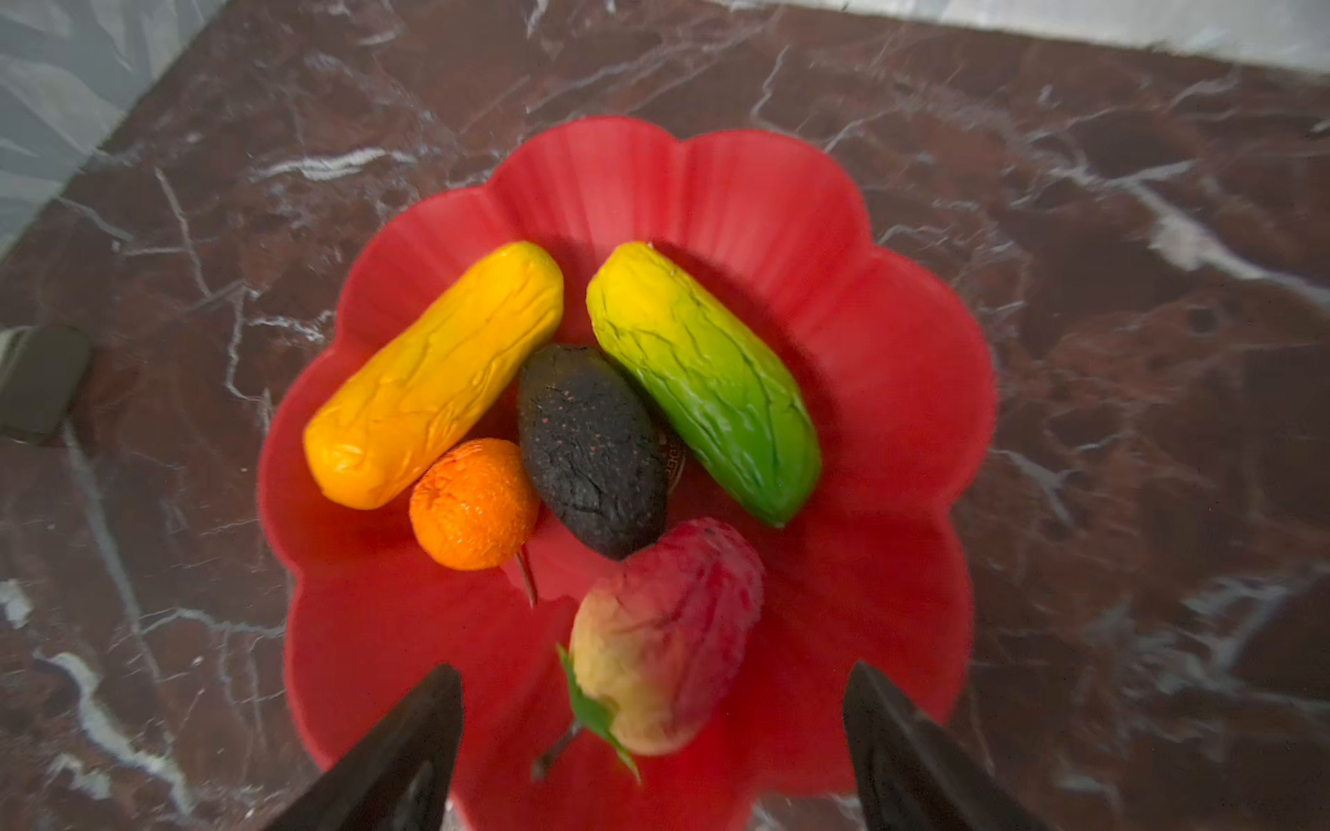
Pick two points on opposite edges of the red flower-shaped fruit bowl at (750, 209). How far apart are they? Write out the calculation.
Actual size ≈ 24.6 cm
Edge pixels: (260, 474), (972, 474)
Size in pixels = 972 - 260 = 712 px
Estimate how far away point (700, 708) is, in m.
0.13
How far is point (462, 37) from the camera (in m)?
0.33
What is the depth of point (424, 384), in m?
0.18
